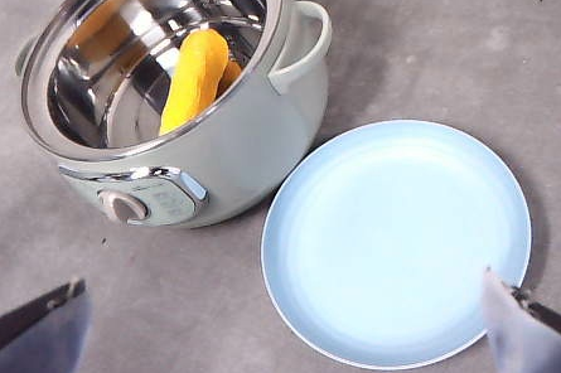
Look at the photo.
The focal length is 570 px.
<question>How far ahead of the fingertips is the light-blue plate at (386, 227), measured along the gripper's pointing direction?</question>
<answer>0.285 m</answer>
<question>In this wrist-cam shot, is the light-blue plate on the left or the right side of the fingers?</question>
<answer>right</answer>
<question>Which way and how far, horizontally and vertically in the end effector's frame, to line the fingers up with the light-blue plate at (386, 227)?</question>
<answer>right 0.075 m / down 0.119 m</answer>
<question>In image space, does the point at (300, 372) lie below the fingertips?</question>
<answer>yes</answer>
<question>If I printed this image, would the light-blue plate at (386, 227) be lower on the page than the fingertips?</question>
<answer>no</answer>
